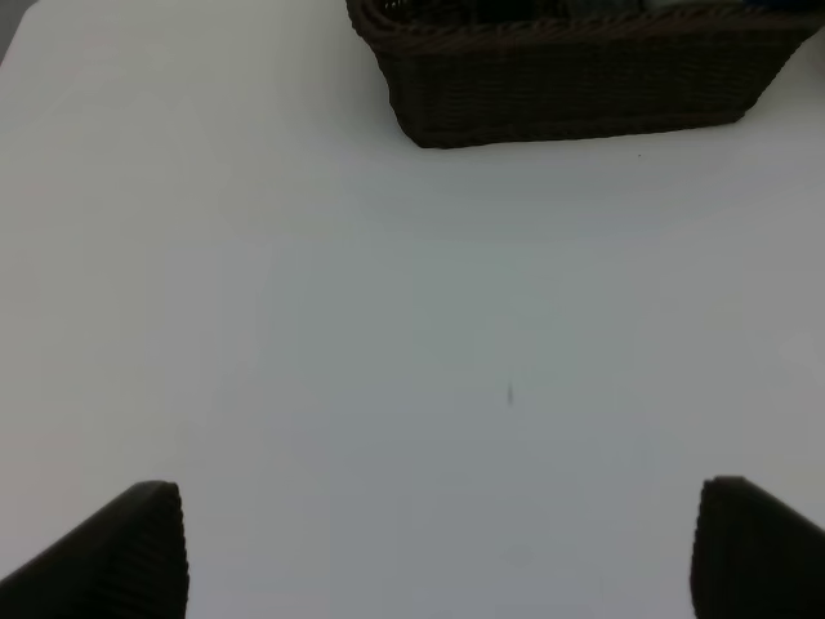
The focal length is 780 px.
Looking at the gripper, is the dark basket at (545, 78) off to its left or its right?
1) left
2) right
2
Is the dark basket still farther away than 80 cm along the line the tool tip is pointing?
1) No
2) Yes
1
